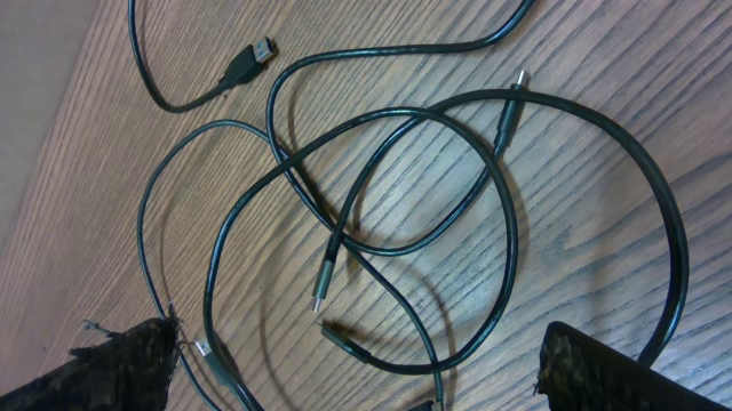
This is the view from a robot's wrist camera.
How far are the spot at pixel <188, 386> and the spot at pixel <435, 338> from each other? (Unit: cm) Leave out the unit.
Answer: 22.3
Which is nearer to the camera, would you say: the spot at pixel <148, 23> or the spot at pixel <324, 328>?
Answer: spot at pixel <324, 328>
Distance of the silver-tipped plug @ <257, 56> from camera < 10 centimetres? Write 1 for yes and 0 for no.
Answer: 0
